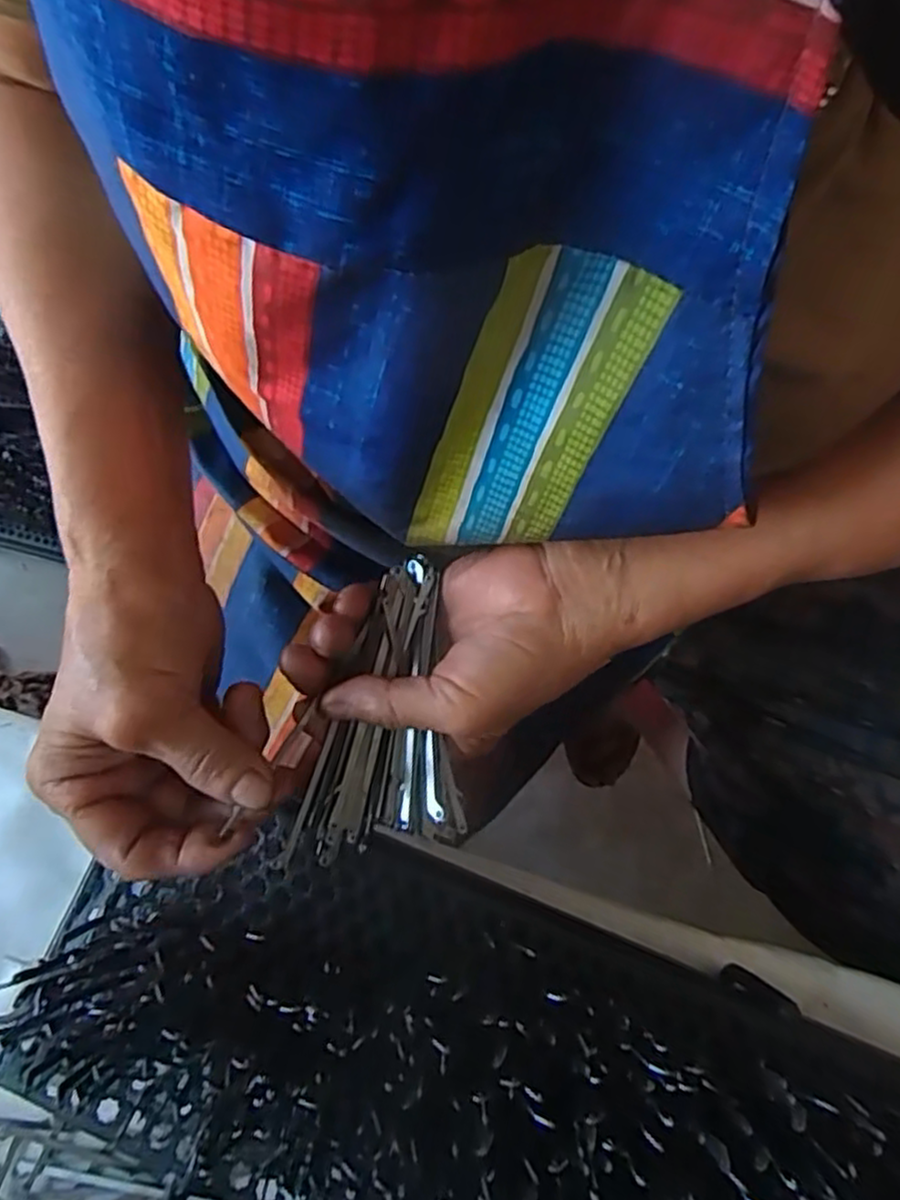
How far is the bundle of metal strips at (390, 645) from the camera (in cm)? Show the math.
Edge pixels: (417, 554), (449, 845)
Physical span ≈ 12.4 cm
Apparent span = sqrt((449 - 417)^2 + (845 - 554)^2) = 293 px
Focal length ≈ 730 px
Distance from the camera = focal length * physical span / apparent span = 730 * 12.4 / 293 = 30.9 cm
